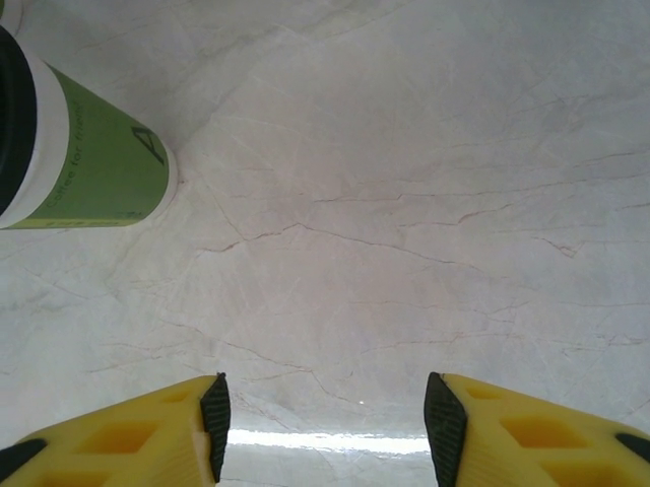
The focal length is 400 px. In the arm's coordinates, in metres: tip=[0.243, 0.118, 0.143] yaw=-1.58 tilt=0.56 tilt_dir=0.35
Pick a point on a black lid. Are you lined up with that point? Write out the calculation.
Black lid: at (16, 81)
Going straight down, the gripper lands at: (378, 322)
Offset right in the picture ≈ -0.116 m
Offset up in the picture ≈ 0.098 m
Picture right, in the arm's axes = (cos(yaw), sin(yaw)) = (cos(-1.58), sin(-1.58)) = (-0.009, -1.000)
Picture up, in the arm's axes = (-sin(yaw), cos(yaw)) = (1.000, -0.009)
Move = offset right × picture right + offset up × picture up = -0.116 × (-0.009, -1.000) + 0.098 × (1.000, -0.009) = (0.099, 0.115) m
Target = tip + move = (0.243, 0.118) + (0.099, 0.115) = (0.342, 0.233) m
Length of the move = √(0.099² + 0.115²) = 0.152 m
Lined up (within 0.02 m)? 0.152 ≥ 0.02, so no
